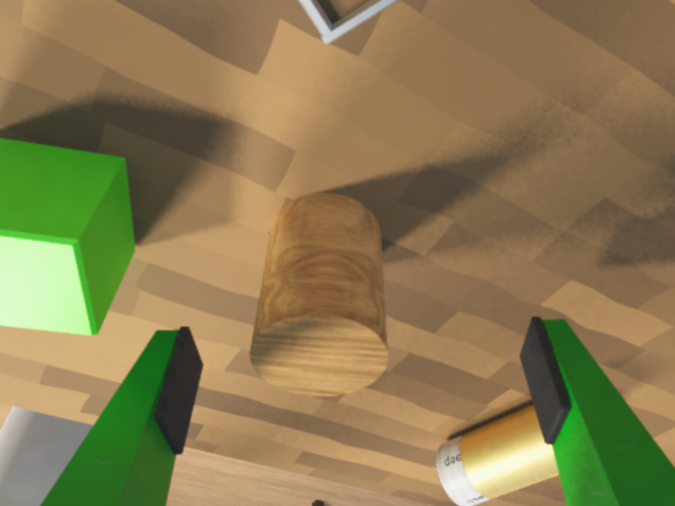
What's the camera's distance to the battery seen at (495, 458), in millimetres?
I'd estimate 201 mm.
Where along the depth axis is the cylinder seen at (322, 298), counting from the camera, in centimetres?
I'd estimate 11.3 cm.
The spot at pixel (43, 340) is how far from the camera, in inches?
The spot at pixel (43, 340) sits about 7.3 in away.
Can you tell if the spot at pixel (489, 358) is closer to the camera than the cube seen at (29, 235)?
No.
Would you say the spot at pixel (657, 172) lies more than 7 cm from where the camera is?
Yes.
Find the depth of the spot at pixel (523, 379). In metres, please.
Its depth is about 0.198 m.
